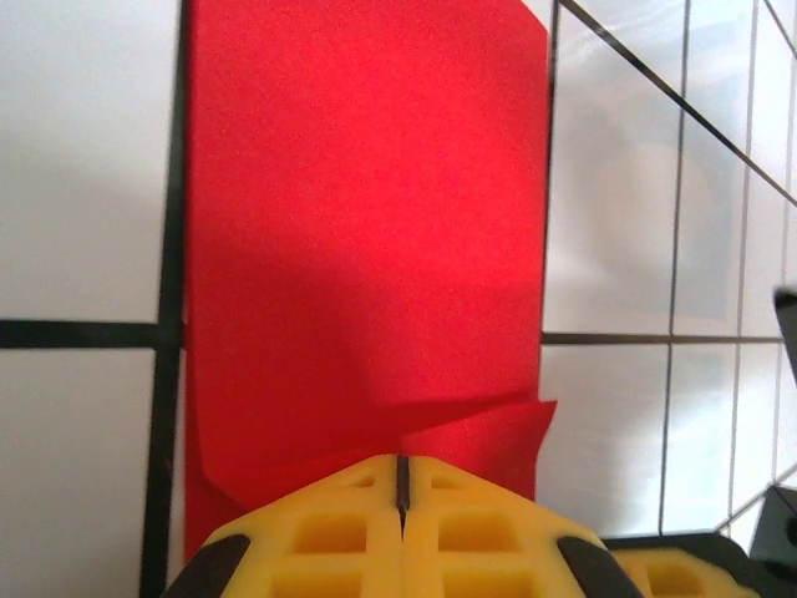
How far does the red sheet at (369, 136) sit to either side of the jaws? Answer in cm. Use a full sentence.
Answer: Taken left-right from the claw, the red sheet at (369, 136) is located 0.7 cm left.
Gripper-frame vertical error to the tile at (72, 405)? Answer in cm. Use a full sentence.
Answer: According to the wrist camera, the tile at (72, 405) sits relative to the claw's center line at 3.0 cm up.
For alignment with the red sheet at (369, 136), how much vertical motion in the tool frame does the gripper need? Answer in cm. Use a full sentence.
Answer: In end-effector coordinates, the vertical delta from the gripper's pointing axis to the red sheet at (369, 136) is 5.8 cm up.
Exercise: find the lateral displacement from the fingertips to the tile at (72, 405). Answer in cm. Use a full sentence.
Answer: Lining my fingers up with the tile at (72, 405) takes a sideways move of 4.6 cm left.
how far ahead along the gripper direction is the red sheet at (369, 136)
Answer in cm. Use a full sentence.
Answer: Only counting the approach direction, the red sheet at (369, 136) is forward of the fingertip plane by 3.4 cm.
